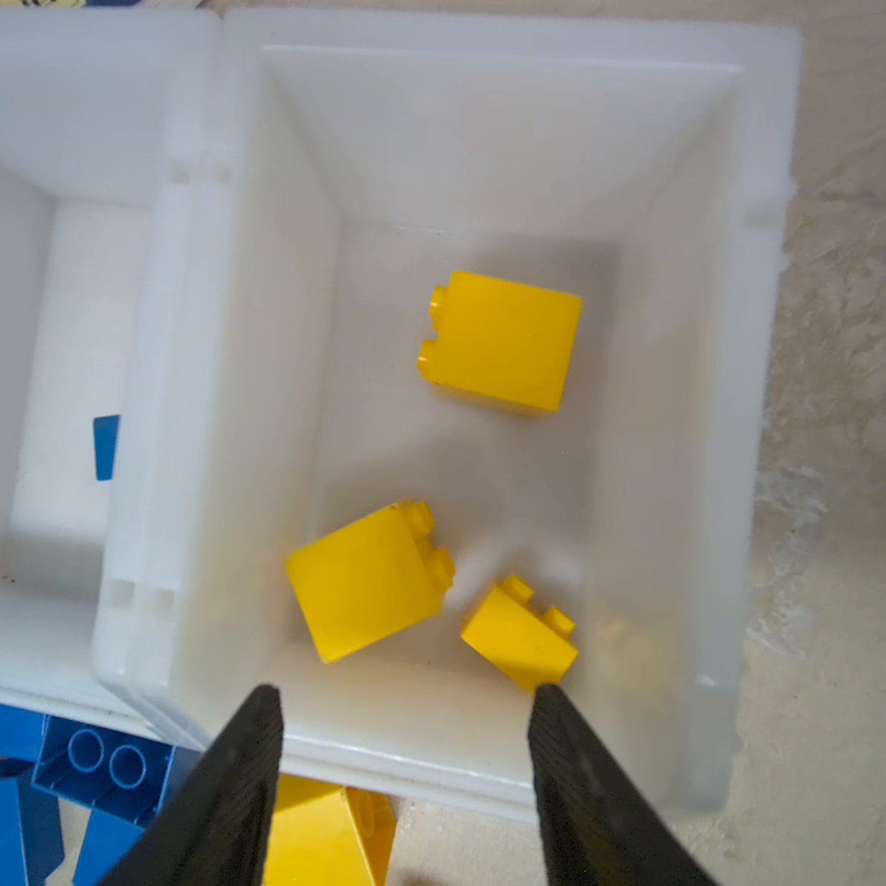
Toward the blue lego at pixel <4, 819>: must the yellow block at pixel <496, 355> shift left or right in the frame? left
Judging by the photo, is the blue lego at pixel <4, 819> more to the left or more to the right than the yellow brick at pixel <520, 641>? left
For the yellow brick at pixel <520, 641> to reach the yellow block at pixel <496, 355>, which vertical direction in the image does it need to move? up
